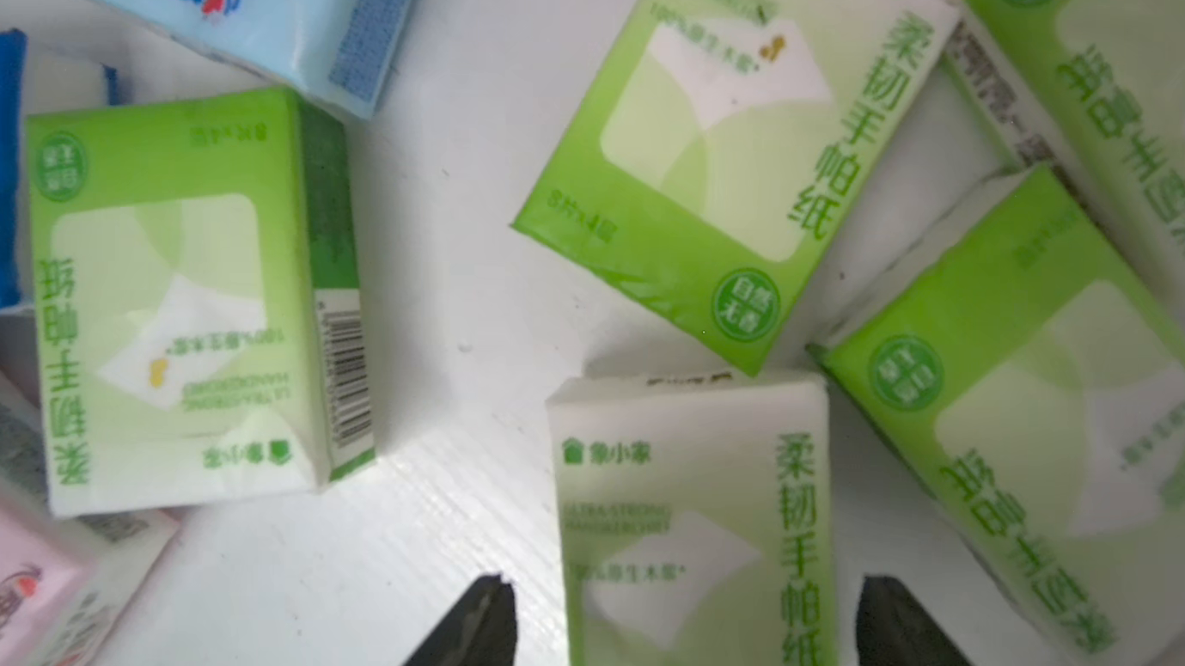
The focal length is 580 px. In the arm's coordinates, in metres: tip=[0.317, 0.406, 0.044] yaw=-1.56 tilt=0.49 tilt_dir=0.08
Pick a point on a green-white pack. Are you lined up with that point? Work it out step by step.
Green-white pack: pixel (699, 481)
Where the gripper would land: (675, 609)
Error right in the image ≈ 0.003 m
Error up in the image ≈ 0.020 m
Image right, in the arm's axes = (cos(yaw), sin(yaw)) = (cos(-1.56), sin(-1.56)) = (0.011, -1.000)
Image up, in the arm's axes = (-sin(yaw), cos(yaw)) = (1.000, 0.011)
Move = error right × image right + error up × image up = 0.003 × (0.011, -1.000) + 0.020 × (1.000, 0.011) = (0.020, -0.003) m
Target = tip + move = (0.317, 0.406) + (0.020, -0.003) = (0.337, 0.403) m
Length of the move = √(0.020² + (-0.003)²) = 0.02022 m
Lined up (within 0.02 m)? 0.02022 ≥ 0.02, so no
